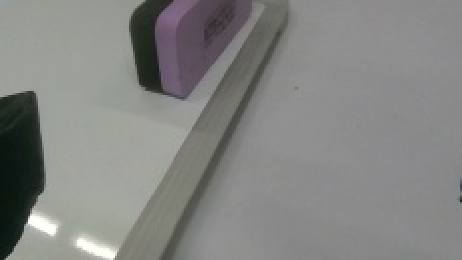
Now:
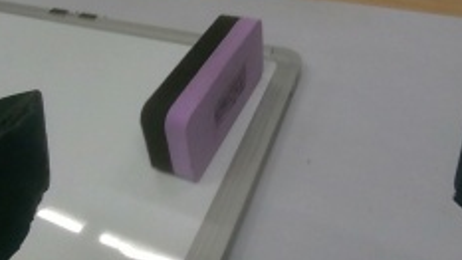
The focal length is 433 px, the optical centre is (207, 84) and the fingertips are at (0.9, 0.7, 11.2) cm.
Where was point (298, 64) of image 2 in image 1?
[286, 6]
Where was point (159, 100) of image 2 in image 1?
[150, 6]
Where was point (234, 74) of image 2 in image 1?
out of view
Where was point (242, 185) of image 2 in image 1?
[231, 102]
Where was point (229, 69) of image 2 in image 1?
out of view
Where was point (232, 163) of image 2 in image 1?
[221, 85]
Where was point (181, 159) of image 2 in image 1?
[170, 71]
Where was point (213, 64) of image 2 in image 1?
out of view
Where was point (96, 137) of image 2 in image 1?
[81, 62]
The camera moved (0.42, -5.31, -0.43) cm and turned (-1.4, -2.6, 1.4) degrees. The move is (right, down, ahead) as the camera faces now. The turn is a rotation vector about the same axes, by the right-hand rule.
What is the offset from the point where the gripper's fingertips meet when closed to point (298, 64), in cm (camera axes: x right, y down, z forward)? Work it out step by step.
Same point in image 1: (286, 6)
Lens distortion: small
With the camera's turn undone = (286, 6) rotated by (1.4, 2.6, -1.4) degrees = (305, -8)
Parallax in y = -8 - 64 = -72 px
Pixels from centre = -8 - 84 = -92 px
Depth = (focal length * move down - pixels from centre * move ahead) / parallax = (433 * (-5.31) - (-92) * (-0.43)) / (-72) = (-2299.23 - 39.56) / (-72) = -2338.79 / (-72) = 32.5 cm
Right of the camera = (x - centre x) * depth / focal length = (298 - 207) * 32.5 / 433 = 6.8 cm
Down from the camera = (y - centre y) * depth / focal length = (64 - 84) * 32.5 / 433 = -1.5 cm
From the fingertips = (right, down, depth) - fingertips = (6.8, -1.5, 32.5) - (0.9, 0.7, 11.2) = (5.9, -2.2, 21.3) cm
Between the fingers? no
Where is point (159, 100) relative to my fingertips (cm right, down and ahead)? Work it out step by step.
Same point in image 1: (150, 6)
Lens distortion: small
With the camera's turn undone = (150, 6) rotated by (1.4, 2.6, -1.4) degrees = (168, -3)
Parallax in y = -3 - 100 = -103 px
Pixels from centre = -3 - 84 = -87 px
Depth = (focal length * move down - pixels from centre * move ahead) / parallax = (433 * (-5.31) - (-87) * (-0.43)) / (-103) = (-2299.23 - 37.41) / (-103) = -2336.64 / (-103) = 22.7 cm
Right of the camera = (x - centre x) * depth / focal length = (159 - 207) * 22.7 / 433 = -2.5 cm
Down from the camera = (y - centre y) * depth / focal length = (100 - 84) * 22.7 / 433 = 0.8 cm
From the fingertips = (right, down, depth) - fingertips = (-2.5, 0.8, 22.7) - (0.9, 0.7, 11.2) = (-3.4, 0.1, 11.5) cm
Between the fingers? no
